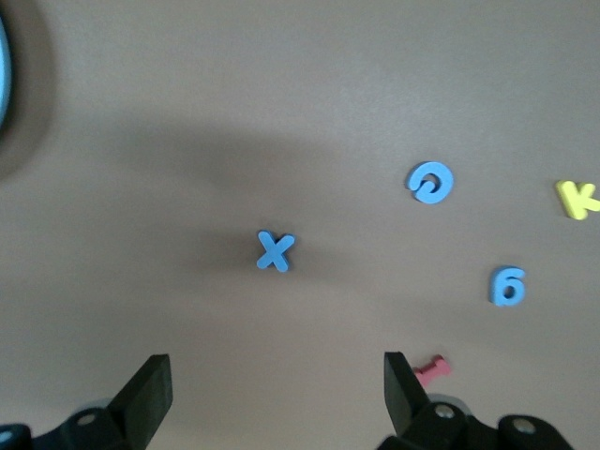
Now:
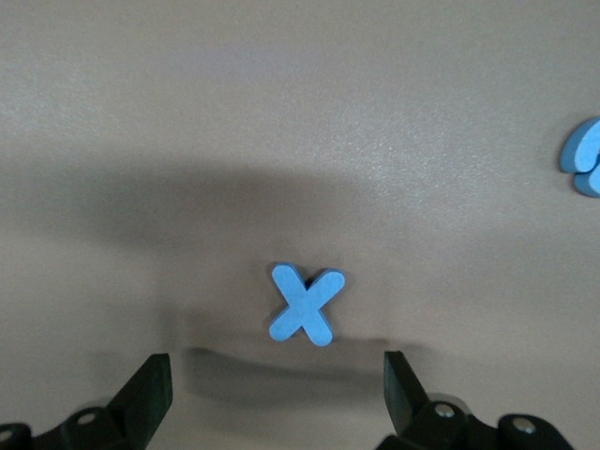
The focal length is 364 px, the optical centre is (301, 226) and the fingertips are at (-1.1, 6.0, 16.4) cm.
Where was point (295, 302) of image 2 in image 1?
[269, 250]
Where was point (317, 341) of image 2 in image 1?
[280, 269]
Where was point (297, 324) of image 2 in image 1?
[270, 261]
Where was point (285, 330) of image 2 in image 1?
[264, 263]
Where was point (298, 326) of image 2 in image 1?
[271, 262]
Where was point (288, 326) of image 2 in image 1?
[265, 261]
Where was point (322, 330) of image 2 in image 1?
[282, 264]
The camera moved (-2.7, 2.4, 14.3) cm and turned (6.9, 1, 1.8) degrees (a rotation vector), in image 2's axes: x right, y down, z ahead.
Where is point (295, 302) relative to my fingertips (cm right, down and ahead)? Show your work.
Match in image 1: (269, 250)
Lens distortion: small
With the camera's turn undone = (269, 250) rotated by (-6.9, -1, -1.8) degrees = (264, 296)
Parallax in x = 264 - 295 = -31 px
Pixels from centre = 264 - 301 = -37 px
Depth = (focal length · move right - pixels from centre · move ahead) / parallax = (364 · (-2.7) - (-37) · 14.3) / (-31) = (-982.8 - (-529.1)) / (-31) = -453.7 / (-31) = 14.6 cm
Right of the camera = (x - centre x) · depth / focal length = (295 - 301) · 14.6 / 364 = -0.2 cm
Down from the camera = (y - centre y) · depth / focal length = (302 - 226) · 14.6 / 364 = 3.0 cm
Offset = (right, down, depth) - fingertips = (-0.2, 3.0, 14.6) - (-1.1, 6.0, 16.4) = (0.9, -3.0, -1.8) cm
Between the fingers? no
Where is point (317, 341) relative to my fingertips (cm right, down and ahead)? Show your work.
Match in image 1: (280, 269)
Lens distortion: small
With the camera's turn undone = (280, 269) rotated by (-6.9, -1, -1.8) degrees = (275, 315)
Parallax in x = 275 - 317 = -42 px
Pixels from centre = 275 - 301 = -26 px
Depth = (focal length · move right - pixels from centre · move ahead) / parallax = (364 · (-2.7) - (-26) · 14.3) / (-42) = (-982.8 - (-371.8)) / (-42) = -611 / (-42) = 14.5 cm
Right of the camera = (x - centre x) · depth / focal length = (317 - 301) · 14.5 / 364 = 0.6 cm
Down from the camera = (y - centre y) · depth / focal length = (341 - 226) · 14.5 / 364 = 4.6 cm
Offset = (right, down, depth) - fingertips = (0.6, 4.6, 14.5) - (-1.1, 6.0, 16.4) = (1.7, -1.4, -1.9) cm
Between the fingers? maybe
